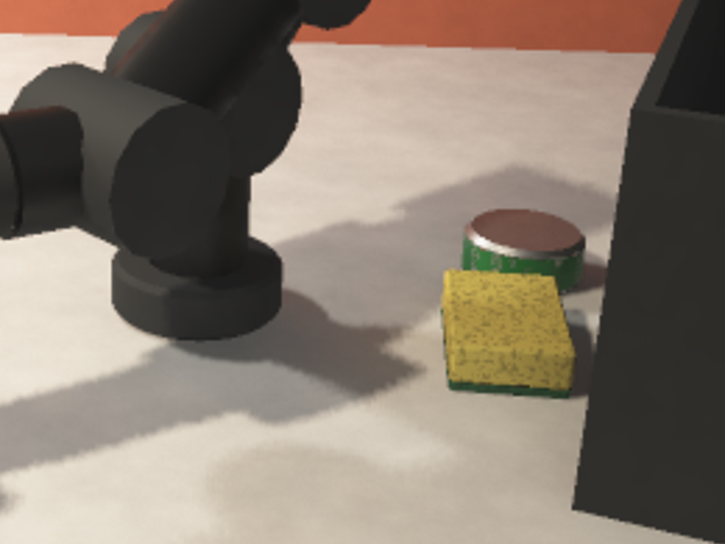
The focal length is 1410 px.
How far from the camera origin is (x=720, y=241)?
2.223 ft

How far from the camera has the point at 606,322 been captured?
71.0cm

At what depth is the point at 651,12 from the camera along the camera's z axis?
158.4cm

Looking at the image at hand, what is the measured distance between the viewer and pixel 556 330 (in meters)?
0.878

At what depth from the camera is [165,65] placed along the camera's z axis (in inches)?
30.30

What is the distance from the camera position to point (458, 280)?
935 mm

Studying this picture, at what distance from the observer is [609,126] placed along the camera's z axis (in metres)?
1.353
